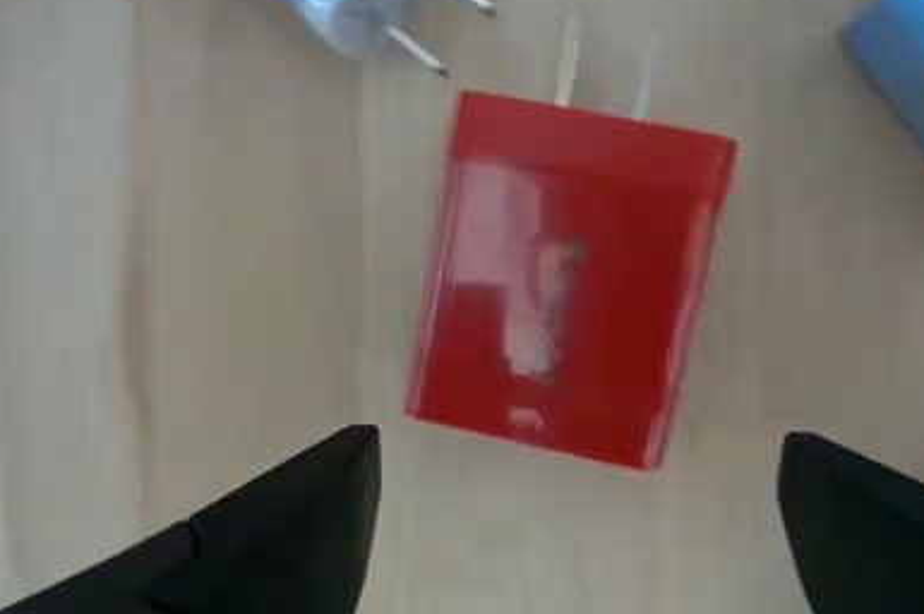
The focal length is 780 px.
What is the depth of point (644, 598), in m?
0.154
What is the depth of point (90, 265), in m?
0.163
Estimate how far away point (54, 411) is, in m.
0.168
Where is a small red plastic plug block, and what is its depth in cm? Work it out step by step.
Pixel: (584, 190)
Endpoints: (523, 443), (601, 114)
Size in the image = sqrt((601 - 523)^2 + (443 - 114)^2) = 338 px
True size: about 5.2 cm
Depth = focal length * true size / size in the image = 780 * 5.2 / 338 = 12.0 cm
